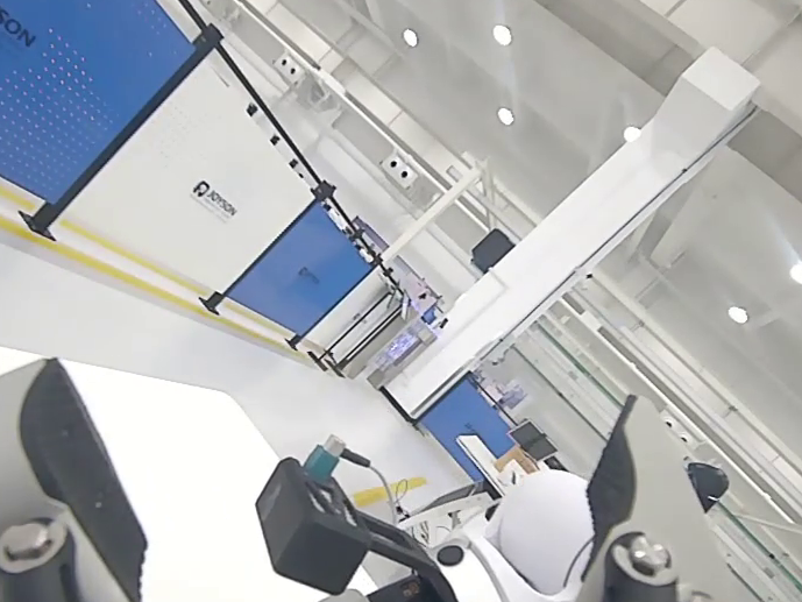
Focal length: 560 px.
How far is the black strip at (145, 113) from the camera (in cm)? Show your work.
Physical span ≈ 119.7 cm
Endpoints: (32, 229), (221, 36)
Span in pixels = √((221 - 32)² + (229 - 36)²) = 270 px
Depth = focal length × physical span / span in pixels = 560 × 119.7 / 270 = 248.3 cm
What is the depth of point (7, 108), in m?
2.04
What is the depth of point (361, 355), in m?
5.57
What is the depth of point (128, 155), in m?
2.56
